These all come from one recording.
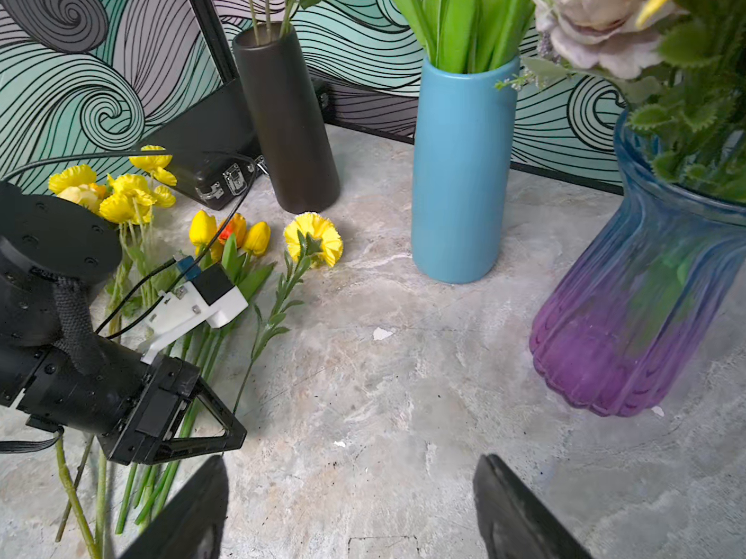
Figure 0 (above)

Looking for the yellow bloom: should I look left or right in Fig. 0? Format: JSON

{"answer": "left"}

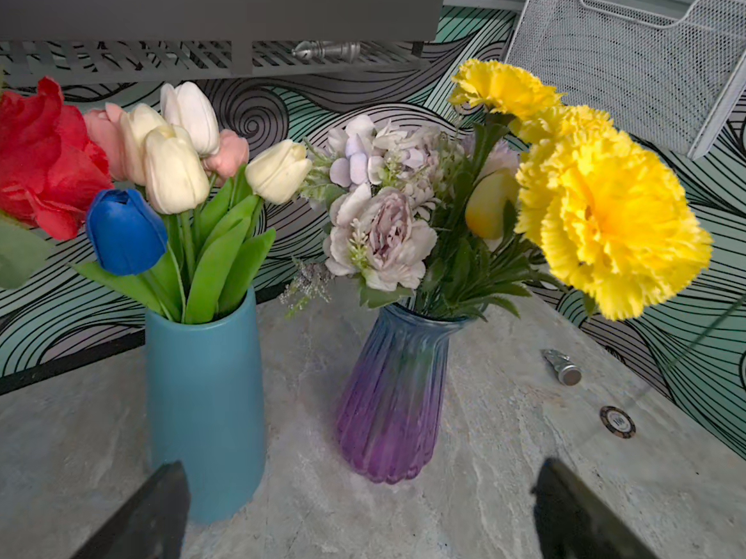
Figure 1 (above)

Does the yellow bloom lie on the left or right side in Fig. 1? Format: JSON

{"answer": "right"}

